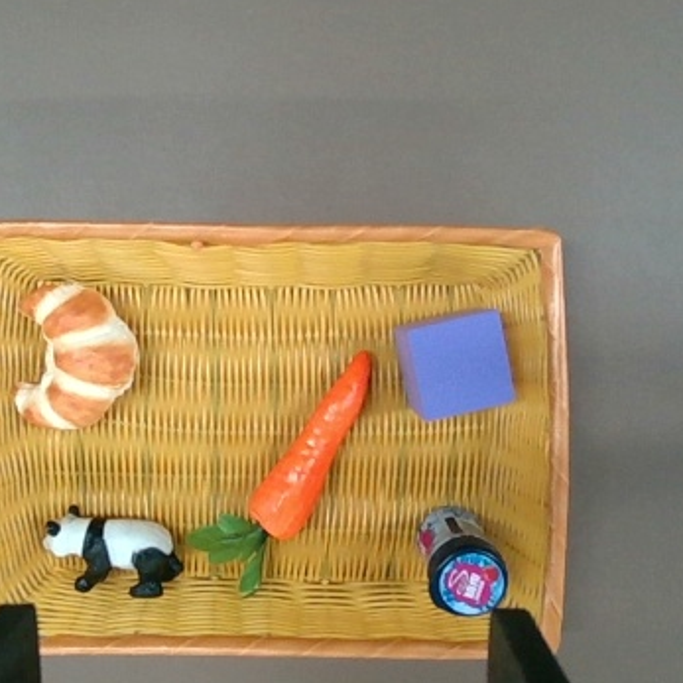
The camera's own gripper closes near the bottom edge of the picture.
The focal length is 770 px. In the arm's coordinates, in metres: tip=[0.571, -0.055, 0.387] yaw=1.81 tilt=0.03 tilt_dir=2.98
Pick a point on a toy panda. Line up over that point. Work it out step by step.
Toy panda: at (111, 544)
Spot straight below the gripper: (291, 420)
Offset right in the picture ≈ -0.127 m
Offset up in the picture ≈ -0.081 m
Picture right, in the arm's axes = (cos(yaw), sin(yaw)) = (cos(1.81), sin(1.81)) = (-0.237, 0.972)
Picture up, in the arm's axes = (-sin(yaw), cos(yaw)) = (-0.972, -0.237)
Move = offset right × picture right + offset up × picture up = -0.127 × (-0.237, 0.972) + (-0.081) × (-0.972, -0.237) = (0.109, -0.104) m
Target = tip + move = (0.571, -0.055) + (0.109, -0.104) = (0.680, -0.159) m
Length of the move = √(0.109² + (-0.104)²) = 0.151 m
Already lined up (within 0.02 m)? 0.151 ≥ 0.02, so no
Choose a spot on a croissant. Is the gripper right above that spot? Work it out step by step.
Croissant: at (93, 351)
Spot straight below the gripper: (291, 420)
Offset right in the picture ≈ -0.127 m
Offset up in the picture ≈ 0.055 m
Picture right, in the arm's axes = (cos(yaw), sin(yaw)) = (cos(1.81), sin(1.81)) = (-0.237, 0.972)
Picture up, in the arm's axes = (-sin(yaw), cos(yaw)) = (-0.972, -0.237)
Move = offset right × picture right + offset up × picture up = -0.127 × (-0.237, 0.972) + 0.055 × (-0.972, -0.237) = (-0.023, -0.136) m
Target = tip + move = (0.571, -0.055) + (-0.023, -0.136) = (0.548, -0.191) m
Length of the move = √((-0.023)² + (-0.136)²) = 0.138 m
Lined up (within 0.02 m)? 0.138 ≥ 0.02, so no
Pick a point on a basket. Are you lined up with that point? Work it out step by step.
Basket: at (250, 317)
Spot straight below the gripper: (291, 420)
Offset right in the picture ≈ -0.027 m
Offset up in the picture ≈ 0.074 m
Picture right, in the arm's axes = (cos(yaw), sin(yaw)) = (cos(1.81), sin(1.81)) = (-0.237, 0.972)
Picture up, in the arm's axes = (-sin(yaw), cos(yaw)) = (-0.972, -0.237)
Move = offset right × picture right + offset up × picture up = -0.027 × (-0.237, 0.972) + 0.074 × (-0.972, -0.237) = (-0.066, -0.044) m
Target = tip + move = (0.571, -0.055) + (-0.066, -0.044) = (0.505, -0.099) m
Length of the move = √((-0.066)² + (-0.044)²) = 0.079 m
Lined up (within 0.02 m)? 0.079 ≥ 0.02, so no
